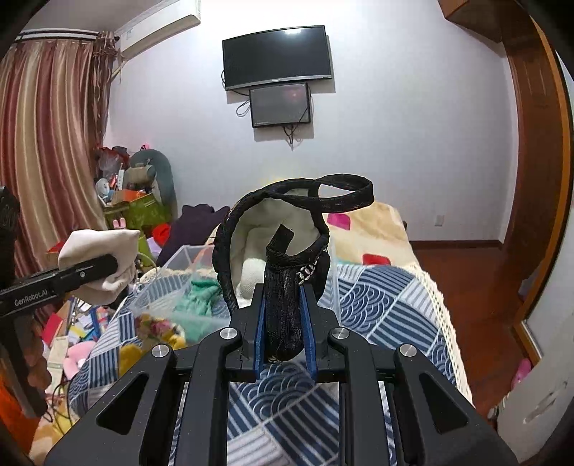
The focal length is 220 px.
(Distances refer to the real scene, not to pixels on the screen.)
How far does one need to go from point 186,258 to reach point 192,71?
65.77 inches

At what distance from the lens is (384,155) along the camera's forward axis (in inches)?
53.07

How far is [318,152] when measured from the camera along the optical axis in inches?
56.31

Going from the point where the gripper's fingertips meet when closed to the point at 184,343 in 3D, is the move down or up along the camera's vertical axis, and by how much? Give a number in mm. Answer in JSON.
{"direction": "down", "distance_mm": 78}

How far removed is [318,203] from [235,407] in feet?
0.703

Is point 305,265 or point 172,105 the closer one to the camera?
point 305,265

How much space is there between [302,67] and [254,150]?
27.15 inches

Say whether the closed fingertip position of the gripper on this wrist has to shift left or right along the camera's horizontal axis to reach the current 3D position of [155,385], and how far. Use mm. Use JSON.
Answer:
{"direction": "left", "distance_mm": 40}

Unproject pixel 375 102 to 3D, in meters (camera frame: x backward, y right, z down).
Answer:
(-1.192, 0.637, -0.914)

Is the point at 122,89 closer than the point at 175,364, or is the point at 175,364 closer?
the point at 175,364

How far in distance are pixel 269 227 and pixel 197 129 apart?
5.550 feet

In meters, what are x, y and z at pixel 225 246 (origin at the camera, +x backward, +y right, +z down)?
(-0.129, -0.033, 0.005)

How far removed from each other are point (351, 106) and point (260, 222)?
4.885 ft

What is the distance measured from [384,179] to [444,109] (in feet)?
2.524

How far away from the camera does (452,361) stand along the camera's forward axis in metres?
0.164

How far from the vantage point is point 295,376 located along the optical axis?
204 mm

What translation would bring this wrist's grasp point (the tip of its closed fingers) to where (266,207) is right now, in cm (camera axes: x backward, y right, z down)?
(-0.1, -1.0, -5.4)

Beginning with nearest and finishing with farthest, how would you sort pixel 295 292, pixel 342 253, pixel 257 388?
1. pixel 295 292
2. pixel 257 388
3. pixel 342 253

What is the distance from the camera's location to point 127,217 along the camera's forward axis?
134.1cm

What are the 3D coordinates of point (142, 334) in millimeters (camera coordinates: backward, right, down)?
(-216, -171, 120)

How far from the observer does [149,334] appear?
0.694ft

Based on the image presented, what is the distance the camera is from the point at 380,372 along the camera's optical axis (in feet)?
0.206

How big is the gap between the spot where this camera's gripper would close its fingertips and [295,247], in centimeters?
3.2

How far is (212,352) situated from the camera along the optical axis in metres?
0.067

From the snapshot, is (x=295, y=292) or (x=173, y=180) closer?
(x=295, y=292)

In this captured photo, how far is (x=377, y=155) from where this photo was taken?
136.1 centimetres

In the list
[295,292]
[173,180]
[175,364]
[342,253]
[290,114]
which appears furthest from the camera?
[173,180]
